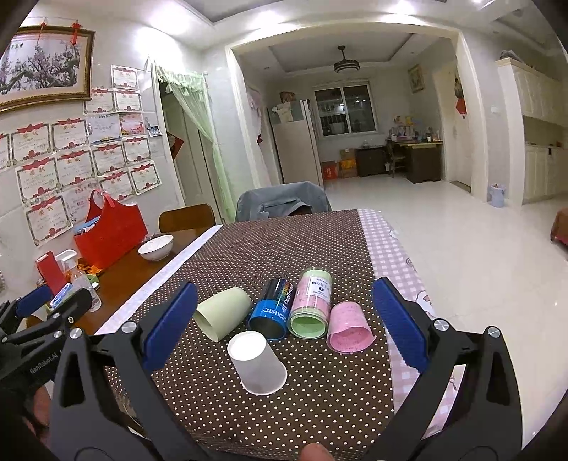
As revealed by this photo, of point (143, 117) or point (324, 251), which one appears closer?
point (324, 251)

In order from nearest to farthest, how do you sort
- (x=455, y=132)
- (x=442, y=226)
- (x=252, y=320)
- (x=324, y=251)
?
(x=252, y=320)
(x=324, y=251)
(x=442, y=226)
(x=455, y=132)

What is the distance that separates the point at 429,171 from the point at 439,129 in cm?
83.6

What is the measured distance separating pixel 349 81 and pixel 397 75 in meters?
1.202

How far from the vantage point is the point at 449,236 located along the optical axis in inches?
66.71

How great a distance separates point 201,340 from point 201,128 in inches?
89.30

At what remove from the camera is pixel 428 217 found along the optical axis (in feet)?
7.112

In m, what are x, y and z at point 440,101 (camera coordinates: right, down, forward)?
(2.678, -2.037, 2.654)

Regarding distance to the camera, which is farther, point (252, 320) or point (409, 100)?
point (409, 100)

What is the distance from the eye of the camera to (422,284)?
0.377 metres

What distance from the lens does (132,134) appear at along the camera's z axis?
1203 mm

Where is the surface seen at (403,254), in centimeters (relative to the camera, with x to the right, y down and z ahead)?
(30.0, 8.9, 49.5)

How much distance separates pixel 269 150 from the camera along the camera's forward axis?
3552mm

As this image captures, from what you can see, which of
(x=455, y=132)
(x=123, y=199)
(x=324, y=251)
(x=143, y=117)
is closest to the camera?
(x=324, y=251)

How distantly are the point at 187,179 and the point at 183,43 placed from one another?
67.23 inches

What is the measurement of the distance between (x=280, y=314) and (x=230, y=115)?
252.9 centimetres

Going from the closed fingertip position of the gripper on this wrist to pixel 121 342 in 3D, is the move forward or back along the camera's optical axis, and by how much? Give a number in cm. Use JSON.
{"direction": "back", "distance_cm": 7.5}

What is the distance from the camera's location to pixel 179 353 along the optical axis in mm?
325

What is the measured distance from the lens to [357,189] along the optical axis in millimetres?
3757

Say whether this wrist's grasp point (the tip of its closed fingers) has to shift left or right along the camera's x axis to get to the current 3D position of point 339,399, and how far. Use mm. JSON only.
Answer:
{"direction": "right", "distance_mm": 71}

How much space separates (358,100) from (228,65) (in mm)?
3431

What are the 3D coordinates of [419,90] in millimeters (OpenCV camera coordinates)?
(2726, -2627, 3263)

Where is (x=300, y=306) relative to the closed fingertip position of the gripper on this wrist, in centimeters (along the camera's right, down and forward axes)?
(2.3, 10.2, 20.0)

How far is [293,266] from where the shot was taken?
567 mm

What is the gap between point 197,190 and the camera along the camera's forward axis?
8.320 feet

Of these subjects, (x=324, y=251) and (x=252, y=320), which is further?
(x=324, y=251)

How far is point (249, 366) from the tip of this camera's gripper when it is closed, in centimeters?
18.1
